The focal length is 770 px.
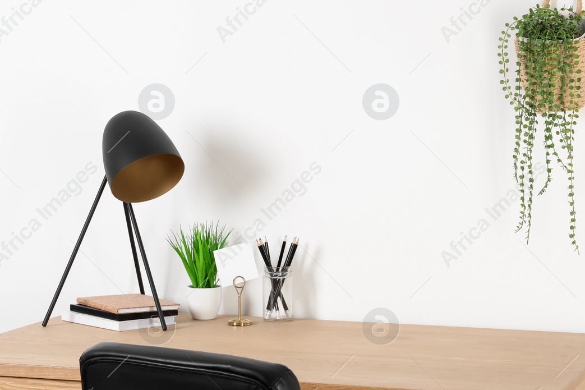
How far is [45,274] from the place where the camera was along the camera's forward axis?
2409 millimetres

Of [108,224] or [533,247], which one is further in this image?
[108,224]

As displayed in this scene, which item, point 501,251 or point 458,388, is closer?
point 458,388

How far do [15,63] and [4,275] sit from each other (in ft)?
2.22

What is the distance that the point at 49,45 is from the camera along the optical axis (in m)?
2.39

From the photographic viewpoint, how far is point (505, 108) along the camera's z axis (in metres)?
2.01

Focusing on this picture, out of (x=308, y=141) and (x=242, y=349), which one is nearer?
(x=242, y=349)

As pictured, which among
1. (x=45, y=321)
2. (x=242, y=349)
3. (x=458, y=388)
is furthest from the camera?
(x=45, y=321)

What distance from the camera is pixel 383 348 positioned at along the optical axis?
1765mm

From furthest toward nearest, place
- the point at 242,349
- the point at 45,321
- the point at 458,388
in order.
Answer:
the point at 45,321 → the point at 242,349 → the point at 458,388

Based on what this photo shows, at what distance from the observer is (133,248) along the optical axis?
2166mm

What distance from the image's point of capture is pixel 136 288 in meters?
2.34

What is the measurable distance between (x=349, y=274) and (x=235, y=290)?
346mm

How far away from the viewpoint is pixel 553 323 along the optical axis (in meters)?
1.98

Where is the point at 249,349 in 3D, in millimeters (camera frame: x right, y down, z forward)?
(-98, 351, 1739)

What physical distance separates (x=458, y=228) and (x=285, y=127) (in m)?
0.56

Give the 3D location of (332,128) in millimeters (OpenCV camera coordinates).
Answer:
(111, -184, 2156)

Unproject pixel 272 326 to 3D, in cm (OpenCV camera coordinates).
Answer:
(-5, 35, 205)

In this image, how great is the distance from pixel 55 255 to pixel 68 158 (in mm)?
308

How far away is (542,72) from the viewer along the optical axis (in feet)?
5.97

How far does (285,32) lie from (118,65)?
53 centimetres

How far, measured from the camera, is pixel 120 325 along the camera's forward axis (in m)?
1.97

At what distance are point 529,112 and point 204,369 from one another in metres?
1.11
